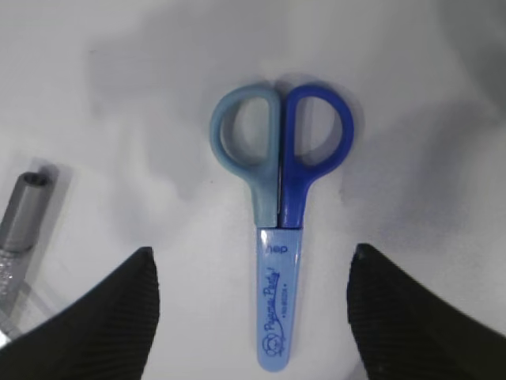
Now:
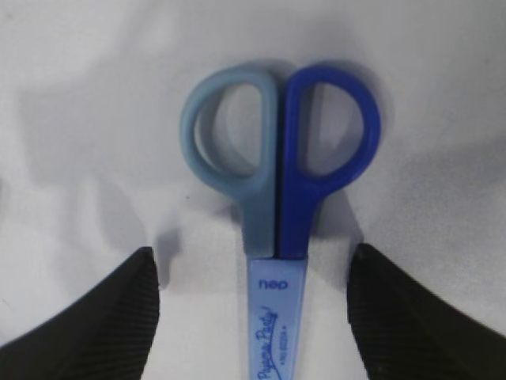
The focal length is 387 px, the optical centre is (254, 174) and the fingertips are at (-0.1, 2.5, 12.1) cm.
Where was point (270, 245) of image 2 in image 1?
[274, 218]
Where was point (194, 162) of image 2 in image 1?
[219, 154]
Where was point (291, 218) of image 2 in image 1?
[290, 197]
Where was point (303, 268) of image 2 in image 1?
[299, 236]
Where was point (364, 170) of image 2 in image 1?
[342, 160]
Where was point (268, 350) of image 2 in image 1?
[272, 305]
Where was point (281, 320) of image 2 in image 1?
[282, 278]
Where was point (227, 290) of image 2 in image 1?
[240, 256]
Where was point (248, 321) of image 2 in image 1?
[257, 280]
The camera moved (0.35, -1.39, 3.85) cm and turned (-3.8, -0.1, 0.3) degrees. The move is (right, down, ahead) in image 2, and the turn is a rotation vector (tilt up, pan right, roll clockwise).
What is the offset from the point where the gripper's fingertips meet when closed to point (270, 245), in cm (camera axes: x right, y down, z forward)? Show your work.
Match in image 1: (274, 218)
Lens distortion: small
Corrected for the turn = (274, 218) rotated by (3.8, 0.1, -0.3) degrees = (275, 192)
Parallax in y = 192 - 245 = -53 px
Pixels from centre = 192 - 174 = 18 px
Depth = (focal length · move down - pixels from centre · move ahead) / parallax = (387 · (-1.39) - 18 · 3.85) / (-53) = (-537.93 - 69.3) / (-53) = -607.23 / (-53) = 11.5 cm
Right of the camera = (x - centre x) · depth / focal length = (270 - 254) · 11.5 / 387 = 0.5 cm
Down from the camera = (y - centre y) · depth / focal length = (245 - 174) · 11.5 / 387 = 2.1 cm
From the fingertips = (right, down, depth) - fingertips = (0.5, 2.1, 11.5) - (-0.1, 2.5, 12.1) = (0.6, -0.4, -0.6) cm
Between the fingers? yes
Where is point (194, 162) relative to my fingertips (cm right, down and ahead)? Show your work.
Match in image 1: (219, 154)
Lens distortion: small
Corrected for the turn = (219, 154) rotated by (3.8, 0.1, -0.3) degrees = (219, 128)
Parallax in y = 128 - 162 = -34 px
Pixels from centre = 128 - 174 = -46 px
Depth = (focal length · move down - pixels from centre · move ahead) / parallax = (387 · (-1.39) - (-46) · 3.85) / (-34) = (-537.93 - (-177.1)) / (-34) = -360.83 / (-34) = 10.6 cm
Right of the camera = (x - centre x) · depth / focal length = (194 - 254) · 10.6 / 387 = -1.6 cm
Down from the camera = (y - centre y) · depth / focal length = (162 - 174) · 10.6 / 387 = -0.3 cm
From the fingertips = (right, down, depth) - fingertips = (-1.6, -0.3, 10.6) - (-0.1, 2.5, 12.1) = (-1.5, -2.8, -1.5) cm
Between the fingers? no
